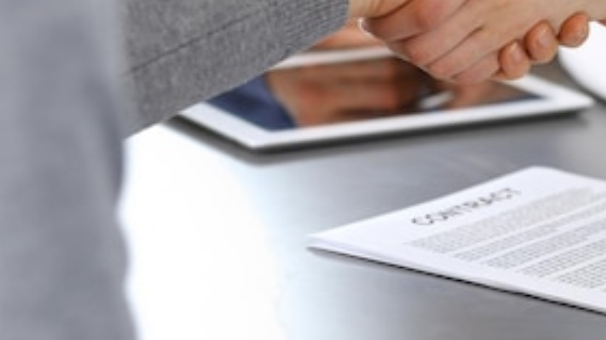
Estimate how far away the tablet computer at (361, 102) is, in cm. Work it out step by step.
Endpoints: (186, 121), (538, 76)
Physical size ≈ 32.8 cm
Size in the image = sqrt((538 - 186)^2 + (121 - 76)^2) = 355 px
Focal length ≈ 1990 px
Depth = focal length * physical size / size in the image = 1990 * 32.8 / 355 = 183.9 cm
